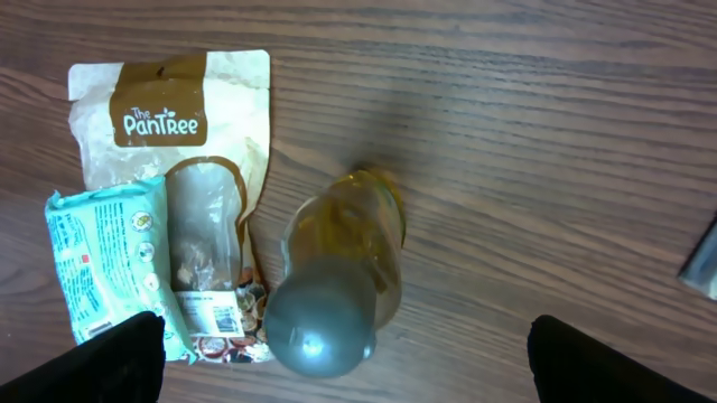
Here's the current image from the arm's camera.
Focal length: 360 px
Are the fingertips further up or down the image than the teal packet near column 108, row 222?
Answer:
down
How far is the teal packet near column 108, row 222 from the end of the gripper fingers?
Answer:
202mm
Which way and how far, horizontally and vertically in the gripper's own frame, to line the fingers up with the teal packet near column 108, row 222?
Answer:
155mm left, 35mm down
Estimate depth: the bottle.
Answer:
99mm
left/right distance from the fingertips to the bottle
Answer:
5mm left
